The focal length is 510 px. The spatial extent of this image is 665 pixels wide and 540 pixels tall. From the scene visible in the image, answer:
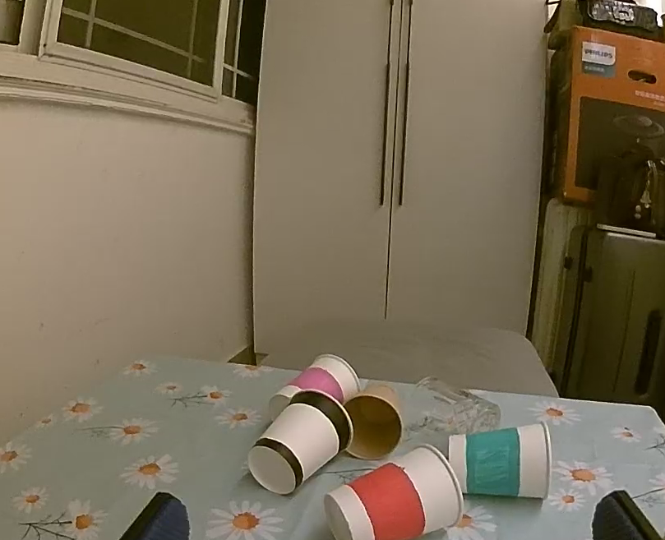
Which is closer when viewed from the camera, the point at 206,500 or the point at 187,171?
the point at 206,500

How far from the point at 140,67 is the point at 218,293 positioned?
0.821m

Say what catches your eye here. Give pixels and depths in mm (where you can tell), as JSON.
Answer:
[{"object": "brown cup", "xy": [375, 421], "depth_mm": 486}, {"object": "clear glass", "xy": [459, 408]}, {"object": "black-banded cup", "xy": [301, 441], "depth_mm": 429}, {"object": "pink-banded cup", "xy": [321, 380]}, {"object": "teal-banded cup", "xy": [501, 460], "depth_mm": 392}, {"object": "red-banded cup", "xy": [394, 501], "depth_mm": 334}]

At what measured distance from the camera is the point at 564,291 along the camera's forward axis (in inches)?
52.90

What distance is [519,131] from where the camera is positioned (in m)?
1.580

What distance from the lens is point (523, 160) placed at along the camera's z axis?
1.591 m

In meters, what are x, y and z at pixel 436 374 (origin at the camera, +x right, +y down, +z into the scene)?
(0.177, 0.176, 0.832)

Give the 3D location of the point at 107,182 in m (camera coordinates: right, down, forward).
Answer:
(-0.528, -0.222, 1.094)

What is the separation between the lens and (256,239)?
6.131 feet

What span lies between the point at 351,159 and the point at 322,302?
525mm

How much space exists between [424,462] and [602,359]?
3.241 feet

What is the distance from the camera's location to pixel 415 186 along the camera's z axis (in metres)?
1.695

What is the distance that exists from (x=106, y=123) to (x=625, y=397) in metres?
1.444

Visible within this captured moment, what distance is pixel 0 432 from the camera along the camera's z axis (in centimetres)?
77.2

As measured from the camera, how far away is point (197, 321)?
5.140 ft

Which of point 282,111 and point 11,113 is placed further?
point 282,111

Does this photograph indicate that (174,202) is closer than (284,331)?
Yes

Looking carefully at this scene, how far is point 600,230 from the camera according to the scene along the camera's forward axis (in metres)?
1.126
